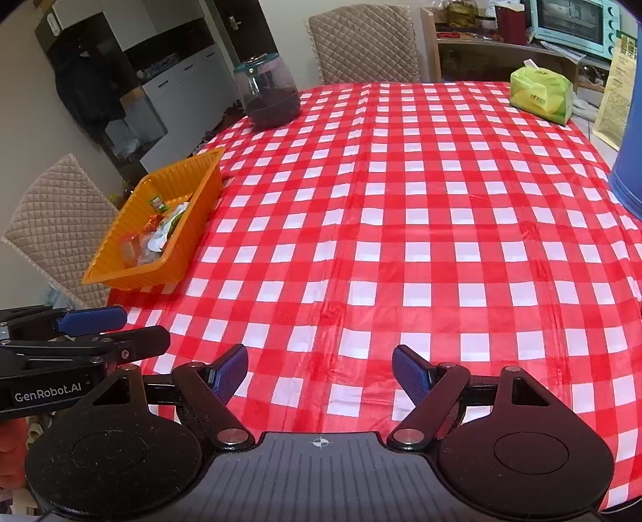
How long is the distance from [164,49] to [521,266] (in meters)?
3.22

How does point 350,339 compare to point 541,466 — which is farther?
point 350,339

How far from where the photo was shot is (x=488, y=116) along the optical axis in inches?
17.91

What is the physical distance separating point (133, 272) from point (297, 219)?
0.24 m

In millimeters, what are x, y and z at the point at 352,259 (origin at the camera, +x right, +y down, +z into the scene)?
(35, -21, 336)

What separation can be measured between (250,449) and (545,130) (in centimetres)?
63.8

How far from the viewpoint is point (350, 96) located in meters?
0.63

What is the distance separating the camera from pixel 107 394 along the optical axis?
0.06m

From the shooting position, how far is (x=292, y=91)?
1.864 feet

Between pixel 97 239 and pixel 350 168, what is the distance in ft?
3.48

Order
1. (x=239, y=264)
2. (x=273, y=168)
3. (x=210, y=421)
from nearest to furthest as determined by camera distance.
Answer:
(x=210, y=421) → (x=239, y=264) → (x=273, y=168)

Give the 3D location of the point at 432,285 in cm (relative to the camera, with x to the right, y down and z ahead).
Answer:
(11.3, 0.8, 29.1)

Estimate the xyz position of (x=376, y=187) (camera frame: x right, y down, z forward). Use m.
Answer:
(0.077, -0.125, 0.398)

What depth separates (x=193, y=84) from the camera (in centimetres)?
220.1

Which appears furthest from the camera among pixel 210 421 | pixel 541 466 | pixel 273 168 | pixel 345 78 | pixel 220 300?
pixel 345 78

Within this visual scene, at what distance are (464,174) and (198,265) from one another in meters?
0.40

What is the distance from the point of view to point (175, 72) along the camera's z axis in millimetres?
1963

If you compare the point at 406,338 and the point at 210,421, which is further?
the point at 406,338

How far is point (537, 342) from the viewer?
0.730 feet

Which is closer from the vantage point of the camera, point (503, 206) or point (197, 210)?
point (503, 206)

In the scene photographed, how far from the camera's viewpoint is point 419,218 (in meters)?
0.35

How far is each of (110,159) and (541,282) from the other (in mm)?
2736

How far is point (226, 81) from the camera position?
2.63 m
